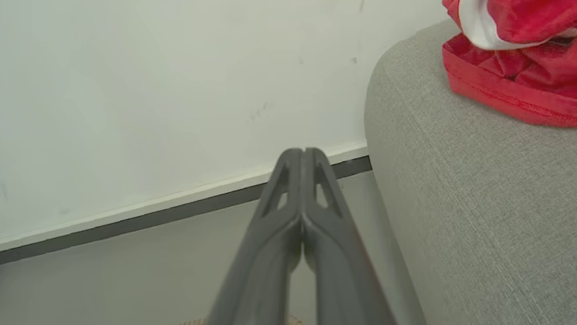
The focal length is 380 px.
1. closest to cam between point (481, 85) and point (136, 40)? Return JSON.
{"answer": "point (481, 85)"}
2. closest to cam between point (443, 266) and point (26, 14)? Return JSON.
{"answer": "point (443, 266)"}
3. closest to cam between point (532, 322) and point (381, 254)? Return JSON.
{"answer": "point (532, 322)"}
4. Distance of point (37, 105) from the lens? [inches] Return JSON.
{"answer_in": 27.2}
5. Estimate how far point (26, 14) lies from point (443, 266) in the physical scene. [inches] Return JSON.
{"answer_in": 27.2}
